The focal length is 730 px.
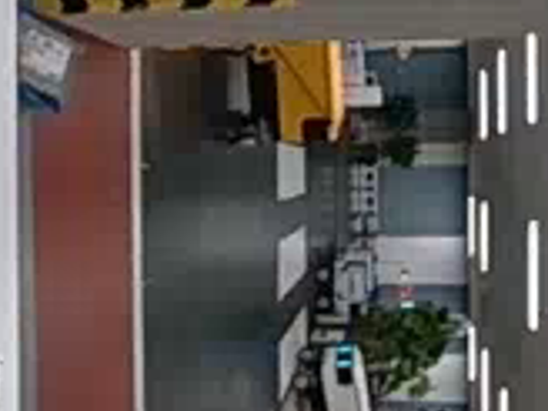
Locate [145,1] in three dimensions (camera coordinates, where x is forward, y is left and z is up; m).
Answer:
(2.128, 0.382, 0.607)

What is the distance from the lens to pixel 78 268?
9.041 ft

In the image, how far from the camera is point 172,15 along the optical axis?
87.62 inches

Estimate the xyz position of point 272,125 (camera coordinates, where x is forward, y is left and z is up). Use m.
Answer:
(4.869, 0.010, 0.545)

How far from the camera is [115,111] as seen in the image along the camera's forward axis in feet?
9.856

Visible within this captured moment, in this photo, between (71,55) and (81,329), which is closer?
(71,55)

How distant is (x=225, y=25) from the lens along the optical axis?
2.407 m

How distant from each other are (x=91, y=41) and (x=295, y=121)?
6.957 feet

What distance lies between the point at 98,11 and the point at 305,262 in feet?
21.829

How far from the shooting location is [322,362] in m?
7.835

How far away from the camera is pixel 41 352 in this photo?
249.9 cm

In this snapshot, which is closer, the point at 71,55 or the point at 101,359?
the point at 71,55

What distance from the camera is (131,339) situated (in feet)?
10.617

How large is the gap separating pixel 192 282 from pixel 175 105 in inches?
39.61

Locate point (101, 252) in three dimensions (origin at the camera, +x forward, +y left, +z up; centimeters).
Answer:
(294.3, 69.3, -18.5)

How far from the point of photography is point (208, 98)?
444.7 centimetres

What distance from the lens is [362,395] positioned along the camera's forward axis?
7.209 metres

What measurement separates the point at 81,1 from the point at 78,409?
1.522 meters

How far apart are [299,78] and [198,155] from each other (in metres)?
0.883

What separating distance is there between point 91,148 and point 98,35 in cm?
46.2
